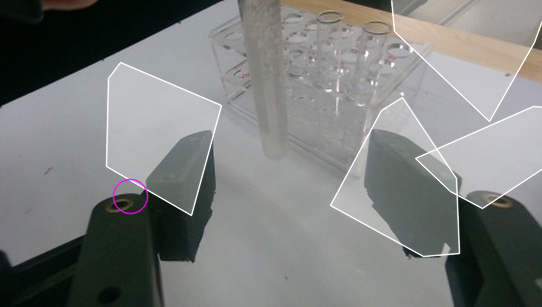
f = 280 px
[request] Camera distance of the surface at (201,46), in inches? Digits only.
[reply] 14.5
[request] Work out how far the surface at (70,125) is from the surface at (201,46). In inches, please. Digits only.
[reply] 7.1
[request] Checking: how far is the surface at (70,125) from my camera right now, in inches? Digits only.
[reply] 11.4
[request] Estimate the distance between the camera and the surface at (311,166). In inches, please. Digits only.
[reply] 8.9
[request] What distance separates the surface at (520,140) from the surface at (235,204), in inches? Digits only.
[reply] 9.0
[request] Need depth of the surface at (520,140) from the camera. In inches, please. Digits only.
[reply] 8.6
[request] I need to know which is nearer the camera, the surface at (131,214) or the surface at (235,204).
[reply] surface at (131,214)
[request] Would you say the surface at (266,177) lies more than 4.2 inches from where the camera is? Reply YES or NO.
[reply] YES
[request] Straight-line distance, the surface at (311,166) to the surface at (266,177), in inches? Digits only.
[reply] 1.5
